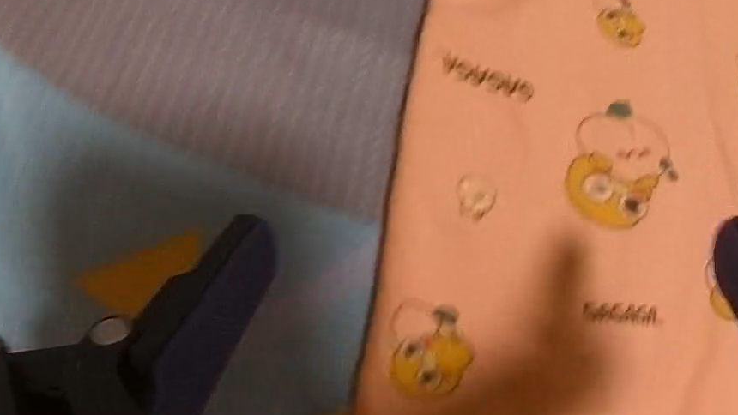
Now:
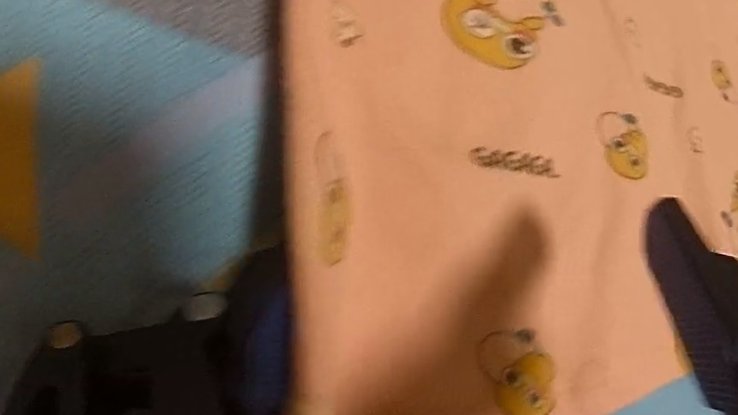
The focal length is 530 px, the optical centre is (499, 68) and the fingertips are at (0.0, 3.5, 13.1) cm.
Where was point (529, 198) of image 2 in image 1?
[631, 344]
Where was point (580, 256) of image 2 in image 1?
[671, 393]
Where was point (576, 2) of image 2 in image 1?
[692, 153]
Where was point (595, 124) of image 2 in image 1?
[702, 271]
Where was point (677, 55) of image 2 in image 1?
out of view
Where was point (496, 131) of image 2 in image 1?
[606, 287]
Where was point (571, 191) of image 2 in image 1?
[671, 335]
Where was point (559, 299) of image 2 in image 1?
out of view
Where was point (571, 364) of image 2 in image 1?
out of view
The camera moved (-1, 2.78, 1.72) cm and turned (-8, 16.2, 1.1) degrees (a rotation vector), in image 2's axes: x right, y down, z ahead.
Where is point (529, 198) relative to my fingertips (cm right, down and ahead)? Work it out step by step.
In image 1: (631, 344)
Lens distortion: too large to triangulate
Estimated depth ≈ 14.4 cm
Right of the camera = (x - centre x) · depth / focal length = (529 - 499) · 14.4 / 530 = 0.8 cm
Down from the camera = (y - centre y) · depth / focal length = (198 - 68) · 14.4 / 530 = 3.5 cm
Offset = (right, down, depth) - fingertips = (0.8, 3.5, 14.4) - (0.0, 3.5, 13.1) = (0.8, 0.0, 1.3) cm
Between the fingers? maybe
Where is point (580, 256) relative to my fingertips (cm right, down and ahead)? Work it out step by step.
In image 1: (671, 393)
Lens distortion: too large to triangulate
Estimated depth ≈ 15.0 cm
Right of the camera ≈ 2.4 cm
Down from the camera ≈ 5.6 cm
Offset = (right, down, depth) - fingertips = (2.4, 5.6, 15.0) - (0.0, 3.5, 13.1) = (2.4, 2.1, 1.9) cm
Between the fingers? no
